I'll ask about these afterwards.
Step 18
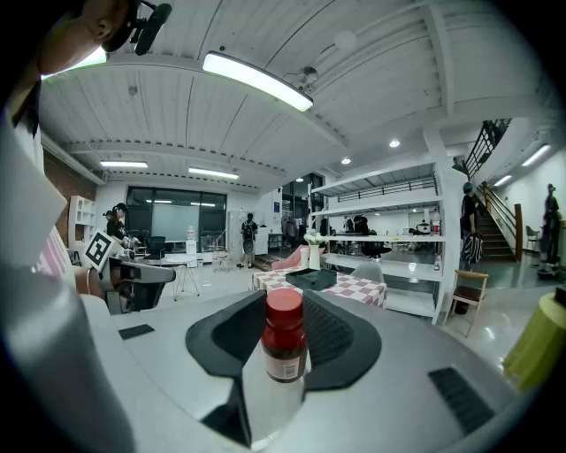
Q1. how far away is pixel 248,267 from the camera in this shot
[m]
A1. 4.1 m.

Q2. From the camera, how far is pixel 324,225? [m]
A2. 3.2 m.

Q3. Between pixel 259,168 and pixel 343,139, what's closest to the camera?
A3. Pixel 343,139.

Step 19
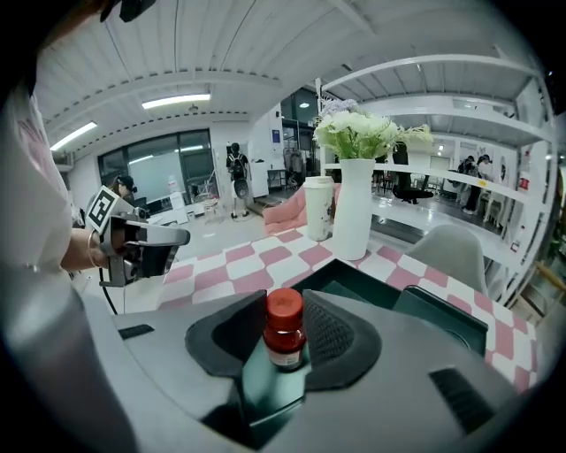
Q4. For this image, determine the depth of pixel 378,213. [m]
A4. 1.0 m.

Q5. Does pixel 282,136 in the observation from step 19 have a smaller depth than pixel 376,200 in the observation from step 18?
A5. Yes.

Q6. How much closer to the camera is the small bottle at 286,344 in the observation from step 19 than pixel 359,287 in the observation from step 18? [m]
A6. 0.6 m.

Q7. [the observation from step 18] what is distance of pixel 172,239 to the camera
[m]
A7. 3.7 m.

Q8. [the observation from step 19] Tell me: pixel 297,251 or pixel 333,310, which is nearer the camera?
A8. Pixel 333,310.

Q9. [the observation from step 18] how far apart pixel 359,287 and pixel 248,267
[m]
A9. 3.8 m.

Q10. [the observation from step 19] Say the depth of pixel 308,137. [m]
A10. 5.0 m.

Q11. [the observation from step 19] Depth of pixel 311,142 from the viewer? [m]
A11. 5.2 m.

